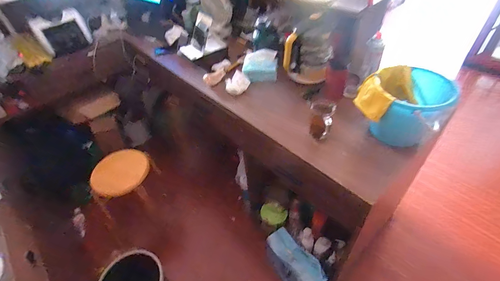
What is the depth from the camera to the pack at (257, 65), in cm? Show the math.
Edges: (242, 65), (277, 65)
Physical span across the view ≈ 14.9 cm
Apparent span = 277 − 242 = 35 px
Focal length ≈ 270 px
Depth = focal length × physical span / apparent span = 270 × 14.9 / 35 = 114.9 cm
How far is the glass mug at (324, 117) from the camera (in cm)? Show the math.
Edges: (325, 100), (315, 139)
Physical span across the view ≈ 12.9 cm
Apparent span = √((325 − 315)² + (139 − 100)²) = 40 px
Depth = focal length × physical span / apparent span = 270 × 12.9 / 40 = 87.1 cm
